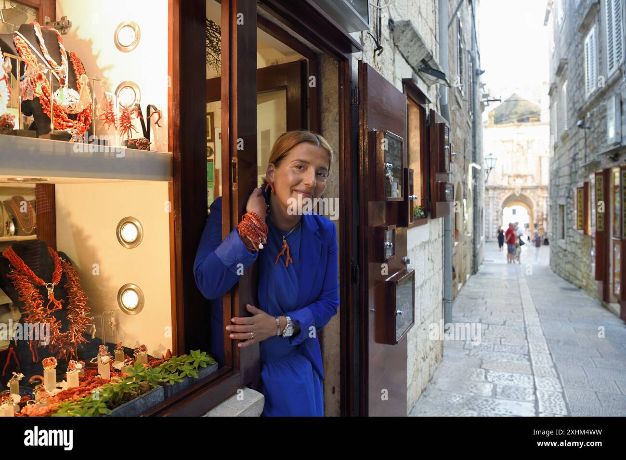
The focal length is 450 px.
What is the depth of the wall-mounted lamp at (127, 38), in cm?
175.8
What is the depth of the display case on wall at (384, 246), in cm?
302.5
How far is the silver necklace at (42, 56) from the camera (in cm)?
138.3
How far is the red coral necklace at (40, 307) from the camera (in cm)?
150.1
